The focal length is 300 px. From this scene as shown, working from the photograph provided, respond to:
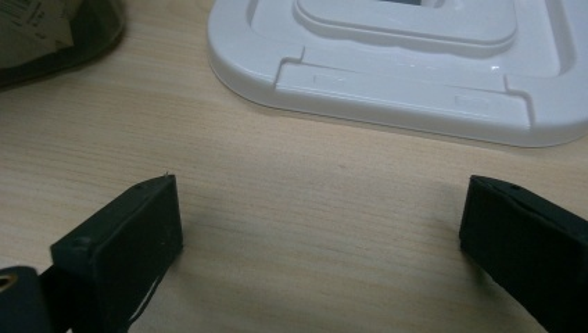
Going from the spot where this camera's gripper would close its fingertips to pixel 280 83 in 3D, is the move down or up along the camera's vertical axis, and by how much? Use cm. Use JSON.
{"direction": "up", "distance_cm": 3.8}

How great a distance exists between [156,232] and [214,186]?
38 millimetres

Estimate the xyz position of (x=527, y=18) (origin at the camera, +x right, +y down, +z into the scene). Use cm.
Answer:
(10.6, -6.7, 13.5)

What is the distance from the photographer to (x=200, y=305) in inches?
3.46

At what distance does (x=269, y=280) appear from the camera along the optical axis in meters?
0.091

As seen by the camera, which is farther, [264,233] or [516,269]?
[264,233]

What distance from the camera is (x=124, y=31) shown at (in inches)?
5.66

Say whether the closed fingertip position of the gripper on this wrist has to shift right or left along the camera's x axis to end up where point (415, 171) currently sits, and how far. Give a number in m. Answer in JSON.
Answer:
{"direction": "right", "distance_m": 0.035}

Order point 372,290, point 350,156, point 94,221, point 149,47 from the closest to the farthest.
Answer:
point 94,221, point 372,290, point 350,156, point 149,47

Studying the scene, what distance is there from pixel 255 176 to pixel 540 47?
0.132 m

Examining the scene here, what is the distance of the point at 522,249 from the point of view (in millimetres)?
65

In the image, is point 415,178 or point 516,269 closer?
point 516,269

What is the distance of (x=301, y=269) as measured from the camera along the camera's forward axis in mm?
93

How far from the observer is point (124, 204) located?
0.064 meters

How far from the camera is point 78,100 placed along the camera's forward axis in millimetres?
124

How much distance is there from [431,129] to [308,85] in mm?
50

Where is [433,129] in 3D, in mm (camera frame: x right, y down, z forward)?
(53, -14, 114)

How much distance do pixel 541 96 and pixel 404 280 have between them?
0.276 ft

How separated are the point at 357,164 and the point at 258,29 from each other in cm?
7.4

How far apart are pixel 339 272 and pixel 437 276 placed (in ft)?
0.099

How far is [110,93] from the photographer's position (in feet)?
0.413

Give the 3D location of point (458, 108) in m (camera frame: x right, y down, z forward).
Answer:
(0.060, -0.021, 0.108)

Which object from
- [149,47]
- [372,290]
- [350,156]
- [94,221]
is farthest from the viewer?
[149,47]

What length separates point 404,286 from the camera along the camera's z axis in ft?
0.296

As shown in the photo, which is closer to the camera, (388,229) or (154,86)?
(388,229)

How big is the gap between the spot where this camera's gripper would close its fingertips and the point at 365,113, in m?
0.032

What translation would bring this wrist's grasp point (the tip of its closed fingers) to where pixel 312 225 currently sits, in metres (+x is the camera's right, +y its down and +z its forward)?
(-0.002, 0.013, -0.013)
